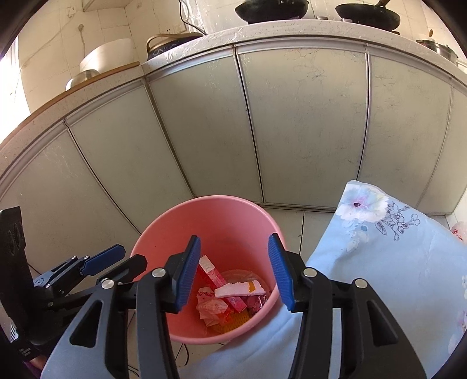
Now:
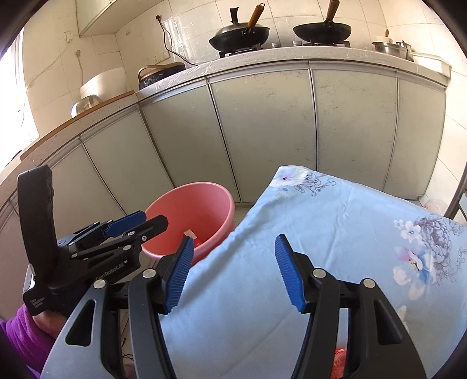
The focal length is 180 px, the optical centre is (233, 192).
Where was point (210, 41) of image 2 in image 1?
[236, 9]
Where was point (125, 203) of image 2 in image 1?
[123, 201]
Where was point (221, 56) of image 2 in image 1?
[250, 26]
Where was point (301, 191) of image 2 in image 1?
[383, 233]
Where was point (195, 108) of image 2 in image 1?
[216, 85]
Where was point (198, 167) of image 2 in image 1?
[215, 157]
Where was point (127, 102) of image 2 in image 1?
[129, 76]
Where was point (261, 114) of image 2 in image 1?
[303, 100]
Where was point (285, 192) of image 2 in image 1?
[364, 234]
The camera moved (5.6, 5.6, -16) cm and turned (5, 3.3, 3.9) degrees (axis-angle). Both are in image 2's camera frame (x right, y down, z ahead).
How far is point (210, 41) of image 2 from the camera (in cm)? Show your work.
Match in image 1: (236, 9)
Lens distortion: too large to triangulate
Depth ~ 67.8 cm
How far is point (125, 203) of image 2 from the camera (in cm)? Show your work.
Match in image 1: (123, 201)
Lens distortion: too large to triangulate
Depth ~ 67.7 cm
